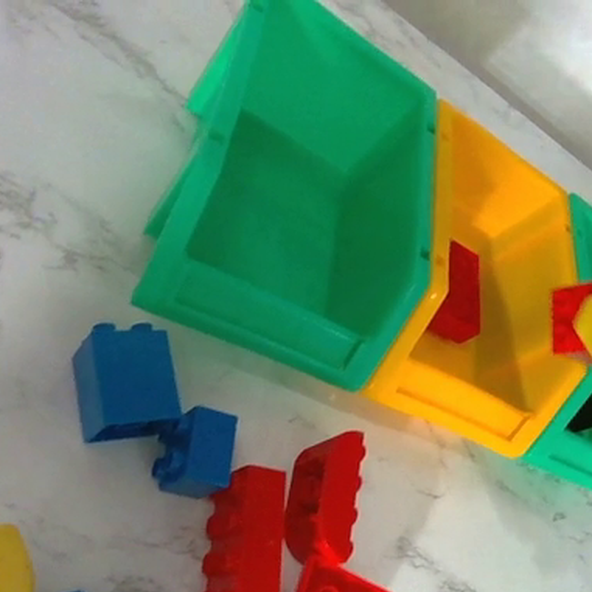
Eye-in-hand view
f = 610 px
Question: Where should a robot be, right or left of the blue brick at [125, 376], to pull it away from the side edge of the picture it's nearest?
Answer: Right

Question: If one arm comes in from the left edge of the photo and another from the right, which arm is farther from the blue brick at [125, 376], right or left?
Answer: Right

